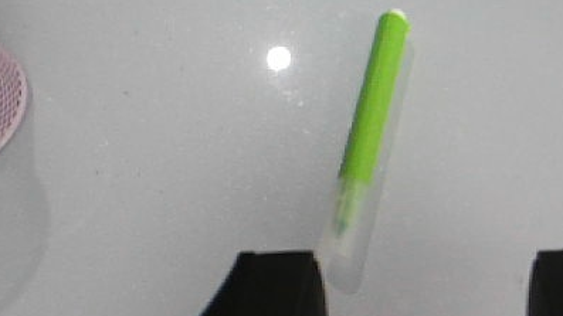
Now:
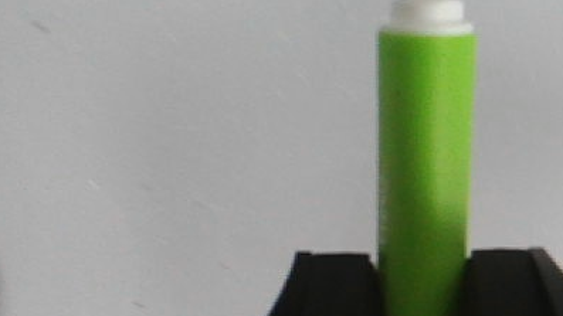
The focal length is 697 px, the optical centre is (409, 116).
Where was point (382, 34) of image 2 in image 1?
moved
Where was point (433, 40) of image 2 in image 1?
moved
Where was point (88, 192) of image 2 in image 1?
[94, 44]
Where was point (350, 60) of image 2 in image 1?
out of view
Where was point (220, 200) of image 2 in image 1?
[176, 43]
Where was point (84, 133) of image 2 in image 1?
[93, 14]
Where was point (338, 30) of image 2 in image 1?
out of view
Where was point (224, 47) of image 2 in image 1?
out of view
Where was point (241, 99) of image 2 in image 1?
out of view
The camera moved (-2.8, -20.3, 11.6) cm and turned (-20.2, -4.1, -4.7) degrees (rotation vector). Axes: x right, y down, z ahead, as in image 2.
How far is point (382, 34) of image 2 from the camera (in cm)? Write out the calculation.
Same point in image 1: it moved, so can't triangulate
Depth ~ 9.4 cm
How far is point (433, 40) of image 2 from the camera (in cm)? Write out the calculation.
Same point in image 1: it moved, so can't triangulate
Depth ~ 9.1 cm
